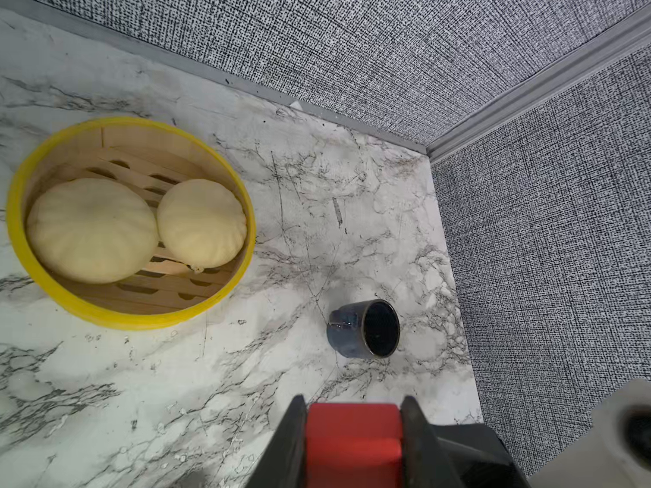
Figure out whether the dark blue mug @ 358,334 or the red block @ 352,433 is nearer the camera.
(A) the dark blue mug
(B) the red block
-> (B) the red block
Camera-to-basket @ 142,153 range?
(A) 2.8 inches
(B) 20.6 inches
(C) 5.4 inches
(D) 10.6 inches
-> (D) 10.6 inches
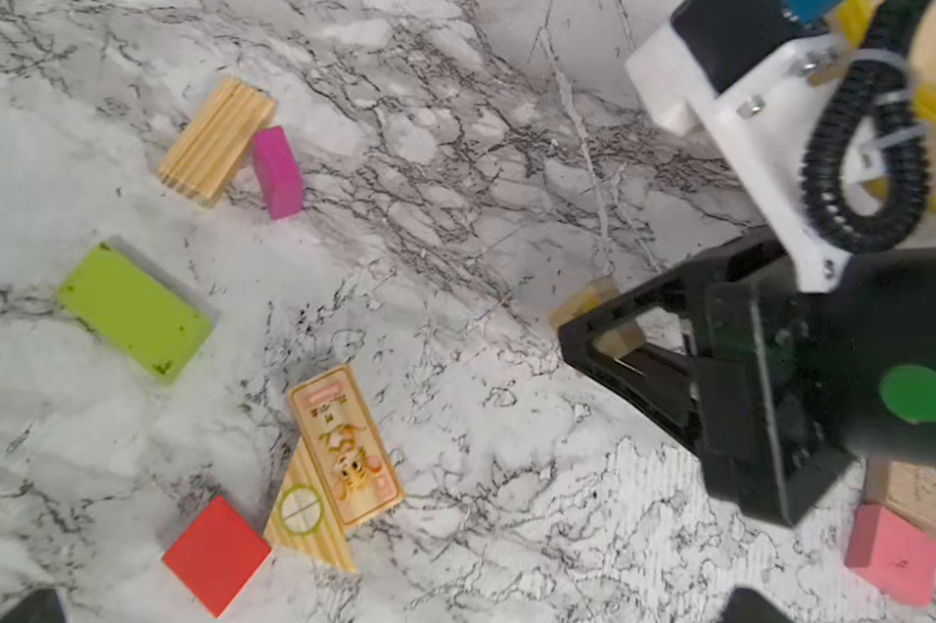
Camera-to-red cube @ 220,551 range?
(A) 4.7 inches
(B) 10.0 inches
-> (B) 10.0 inches
